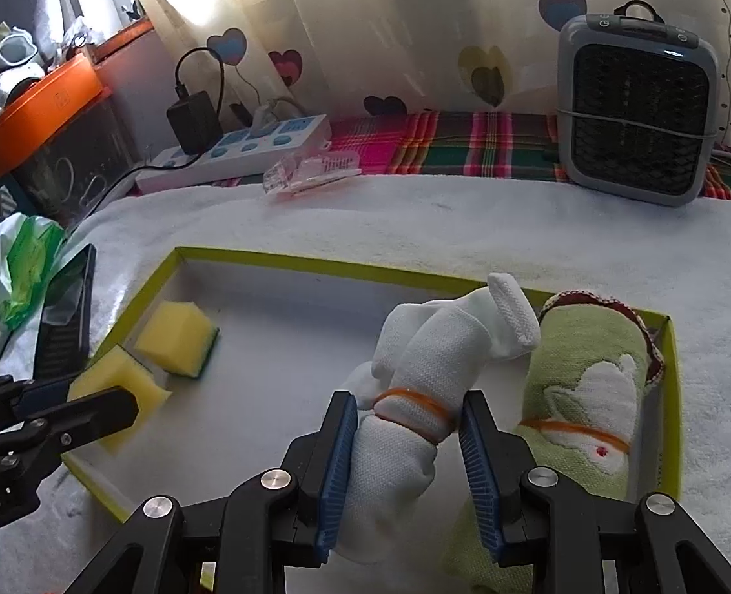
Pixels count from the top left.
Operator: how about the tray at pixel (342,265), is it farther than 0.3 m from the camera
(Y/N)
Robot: N
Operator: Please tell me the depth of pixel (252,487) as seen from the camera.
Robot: I'd say 0.077 m.
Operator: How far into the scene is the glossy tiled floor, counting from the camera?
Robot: No glossy tiled floor in view, so I can't say.
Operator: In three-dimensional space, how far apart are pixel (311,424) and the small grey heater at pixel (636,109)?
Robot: It's about 0.265 m.
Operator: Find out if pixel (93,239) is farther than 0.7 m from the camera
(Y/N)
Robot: N
